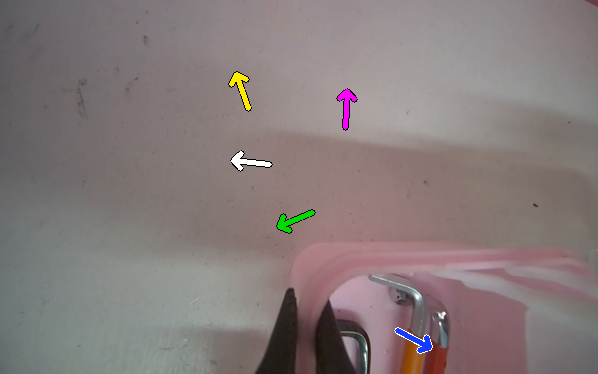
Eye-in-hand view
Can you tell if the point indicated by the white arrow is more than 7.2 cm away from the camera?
yep
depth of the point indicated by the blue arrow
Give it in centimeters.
15.6 cm
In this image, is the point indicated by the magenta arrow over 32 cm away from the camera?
nope
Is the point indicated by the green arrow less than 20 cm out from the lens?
yep
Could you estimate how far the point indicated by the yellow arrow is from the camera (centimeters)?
14.5 cm
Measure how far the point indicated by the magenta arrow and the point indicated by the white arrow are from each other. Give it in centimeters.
9.9 cm
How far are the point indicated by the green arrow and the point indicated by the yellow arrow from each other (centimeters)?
10.3 cm
